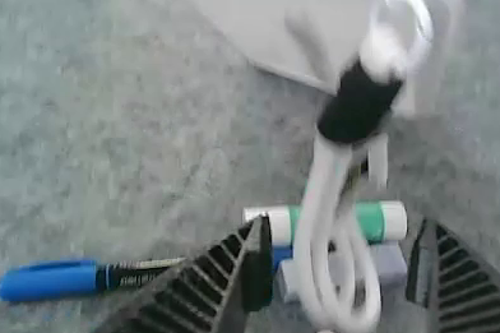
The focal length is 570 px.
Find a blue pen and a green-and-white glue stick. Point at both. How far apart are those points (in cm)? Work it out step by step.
Blue pen: pixel (68, 277), depth ~ 24.4 cm
Green-and-white glue stick: pixel (383, 220), depth ~ 28.5 cm
Offset in the image plane ~ 13.9 cm
Depth offset = 28.5 - 24.4 = 4.1 cm
Straight-line distance = sqrt(offset in the image plane**2 + depth offset**2) = sqrt(13.9**2 + 4.1**2) = 14.5 cm
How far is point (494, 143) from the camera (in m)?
0.343
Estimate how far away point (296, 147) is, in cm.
31.6
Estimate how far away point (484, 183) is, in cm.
31.8
